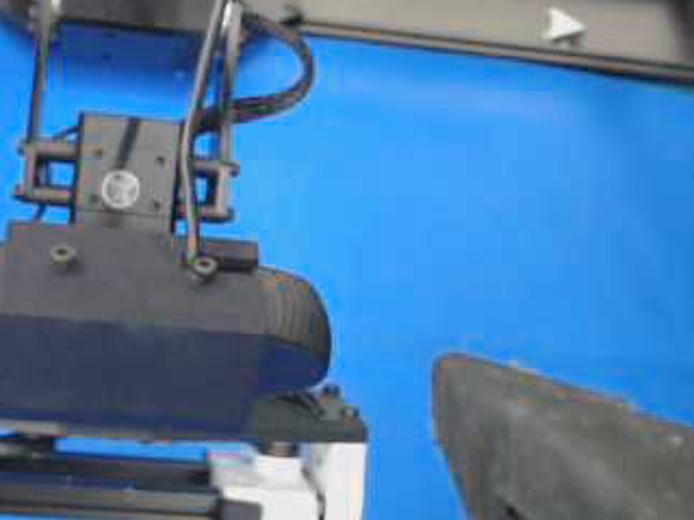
[request] Give me the depth of the spot at <59, 304>. Measure in centimeters. No need to be exact. Leave out the unit.
[reply] 27
[request] Estimate how far from the lens the spot at <636, 280> is. Measure in centimeters. No need to be exact. Leave out the unit.
[reply] 66
[request] From this vantage point, how far off is the spot at <348, 518>? Measure in centimeters. No need to be exact. Leave out the unit.
[reply] 33
[request] Could you estimate how far the spot at <601, 102> is from the camera? Measure in centimeters. No need to be exact. Leave out the unit.
[reply] 80
[request] Compute the depth of the spot at <471, 326> in camera coordinates. Measure in centimeters. No need to be exact. Leave out the unit.
[reply] 61
